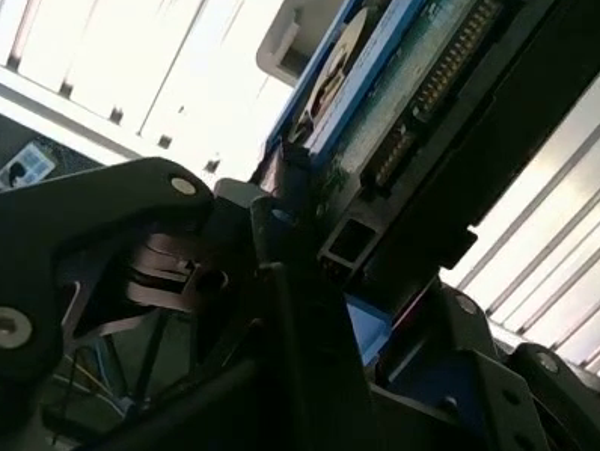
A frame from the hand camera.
Prompt: Can you estimate how far the surface at (370, 284) is from the surface at (323, 397)?
(a) 5 cm
(b) 3 cm
(c) 1 cm
Response: (a)

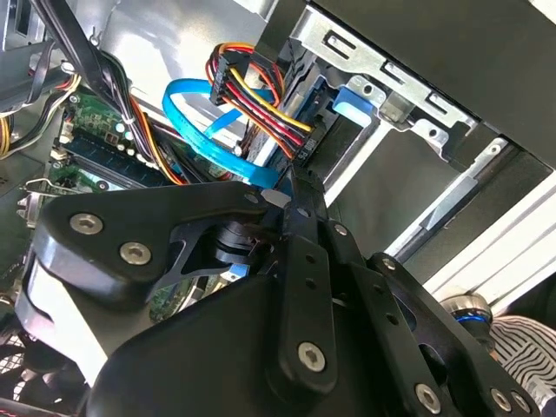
Prompt: Can you estimate how far the surface at (479, 206) is from the surface at (367, 126)?
(a) 19 cm
(b) 11 cm
(c) 34 cm
(d) 6 cm
Response: (d)

